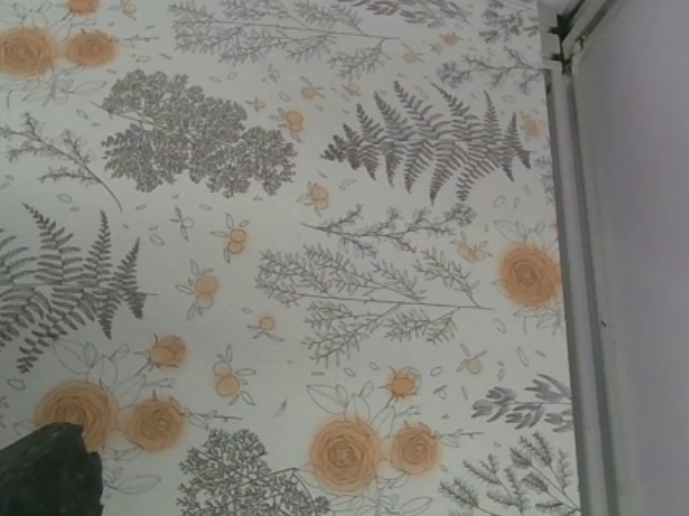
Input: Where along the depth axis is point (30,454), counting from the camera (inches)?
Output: 3.3
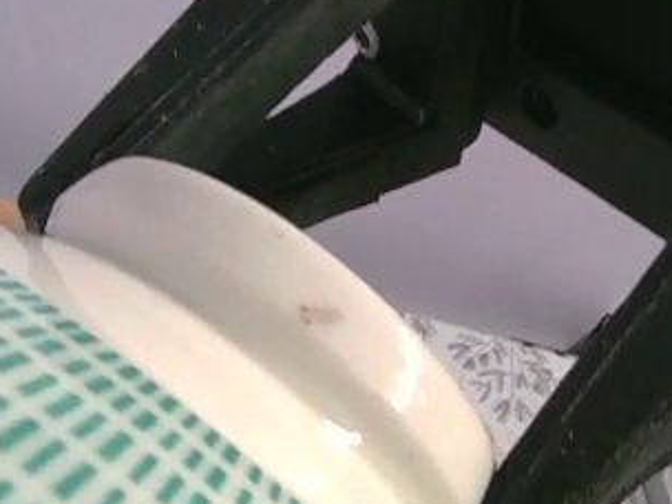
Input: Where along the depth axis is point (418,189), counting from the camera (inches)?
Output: 28.3
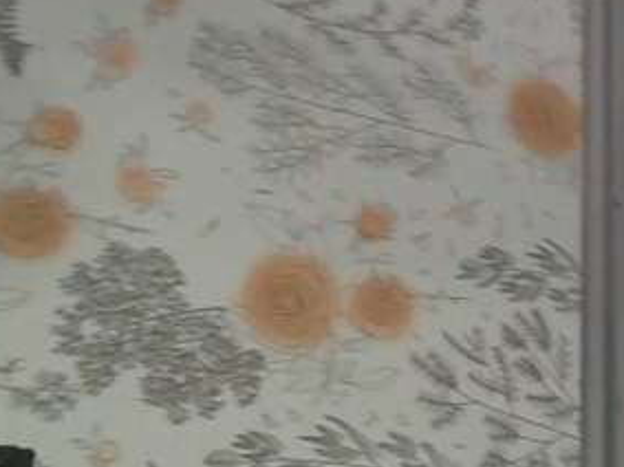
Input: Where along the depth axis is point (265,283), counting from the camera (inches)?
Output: 16.0
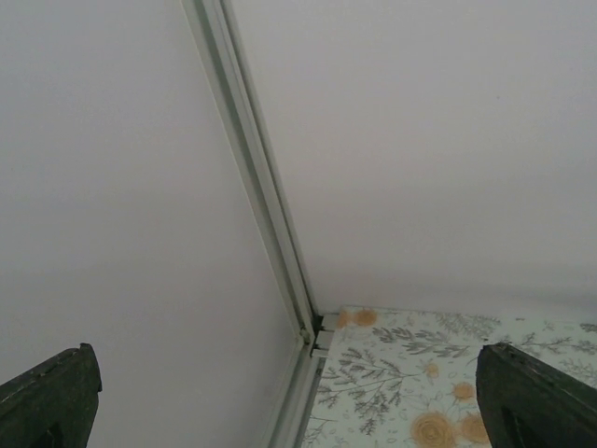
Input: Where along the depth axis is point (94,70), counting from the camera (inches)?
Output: 9.6
